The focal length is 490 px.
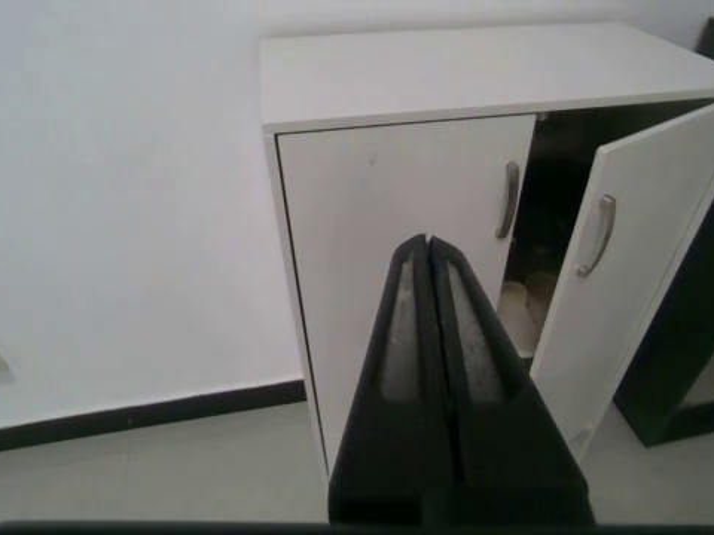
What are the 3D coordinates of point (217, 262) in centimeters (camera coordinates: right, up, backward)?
(-22.4, 0.9, -81.1)

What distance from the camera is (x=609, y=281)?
1.713 feet

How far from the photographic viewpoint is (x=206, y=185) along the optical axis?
2.367 ft

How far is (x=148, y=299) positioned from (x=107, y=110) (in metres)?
0.321

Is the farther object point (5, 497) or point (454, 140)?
point (5, 497)

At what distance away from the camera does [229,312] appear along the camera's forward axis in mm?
885

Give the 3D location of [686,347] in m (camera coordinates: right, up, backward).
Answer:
(0.553, -0.133, -0.780)

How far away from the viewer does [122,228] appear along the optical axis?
0.746 metres

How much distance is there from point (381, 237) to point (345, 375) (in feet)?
0.693

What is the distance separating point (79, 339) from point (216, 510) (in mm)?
389

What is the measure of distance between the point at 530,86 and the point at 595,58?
13.6 cm

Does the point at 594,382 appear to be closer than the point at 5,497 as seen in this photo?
Yes

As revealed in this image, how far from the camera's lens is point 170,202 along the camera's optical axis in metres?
0.731

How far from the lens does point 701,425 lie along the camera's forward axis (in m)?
0.932

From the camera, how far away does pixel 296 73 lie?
0.493 meters

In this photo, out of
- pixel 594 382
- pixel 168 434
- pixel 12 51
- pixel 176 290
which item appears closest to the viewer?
pixel 12 51

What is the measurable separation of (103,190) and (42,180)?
0.239 feet

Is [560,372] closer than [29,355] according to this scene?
Yes

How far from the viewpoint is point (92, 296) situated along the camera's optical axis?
0.817m

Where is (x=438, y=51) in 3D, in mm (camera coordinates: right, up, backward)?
(93, 245, -550)

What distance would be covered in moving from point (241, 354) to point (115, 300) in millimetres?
245

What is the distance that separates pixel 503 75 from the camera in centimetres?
48.2

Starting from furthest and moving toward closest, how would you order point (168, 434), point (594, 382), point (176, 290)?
point (168, 434), point (176, 290), point (594, 382)
